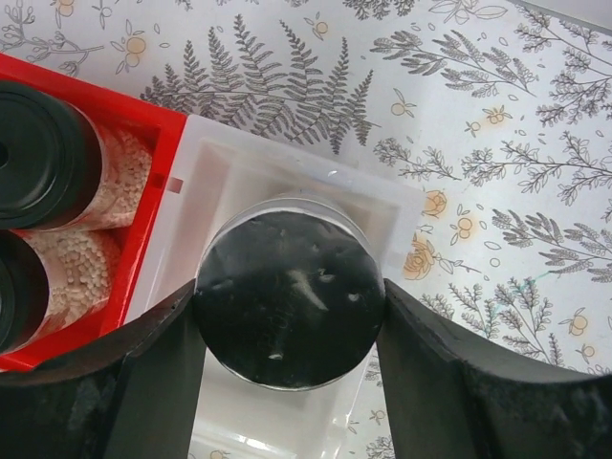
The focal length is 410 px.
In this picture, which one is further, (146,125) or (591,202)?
(591,202)

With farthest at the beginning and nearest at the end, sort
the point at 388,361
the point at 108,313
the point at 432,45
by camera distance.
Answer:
the point at 432,45 > the point at 108,313 > the point at 388,361

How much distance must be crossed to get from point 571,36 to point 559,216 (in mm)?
118

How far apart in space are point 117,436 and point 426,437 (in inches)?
2.35

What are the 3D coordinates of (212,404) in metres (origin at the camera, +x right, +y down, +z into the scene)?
(-0.059, 0.110, 0.256)

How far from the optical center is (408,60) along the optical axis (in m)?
0.275

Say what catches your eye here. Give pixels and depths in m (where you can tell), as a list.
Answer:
- white bin [248,158]
- red bin [156,119]: 0.199 m

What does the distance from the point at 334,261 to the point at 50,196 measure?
0.128 metres

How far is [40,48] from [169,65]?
9.0cm

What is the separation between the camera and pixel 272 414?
0.851 ft

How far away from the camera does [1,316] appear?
0.167m

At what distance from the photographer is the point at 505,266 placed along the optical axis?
277 millimetres

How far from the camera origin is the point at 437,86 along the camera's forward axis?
10.84 inches

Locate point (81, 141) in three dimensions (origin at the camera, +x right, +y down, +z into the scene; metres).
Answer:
(-0.095, -0.037, 0.171)

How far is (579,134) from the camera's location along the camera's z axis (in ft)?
0.903

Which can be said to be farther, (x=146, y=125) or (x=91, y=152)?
(x=146, y=125)

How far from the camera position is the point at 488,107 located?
0.275 meters

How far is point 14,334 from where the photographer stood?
0.173 m
